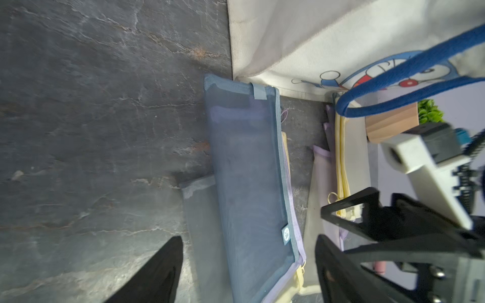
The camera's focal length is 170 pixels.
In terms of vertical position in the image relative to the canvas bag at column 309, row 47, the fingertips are further down.
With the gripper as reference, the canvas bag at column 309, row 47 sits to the right.
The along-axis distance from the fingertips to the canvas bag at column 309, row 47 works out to 129 mm.
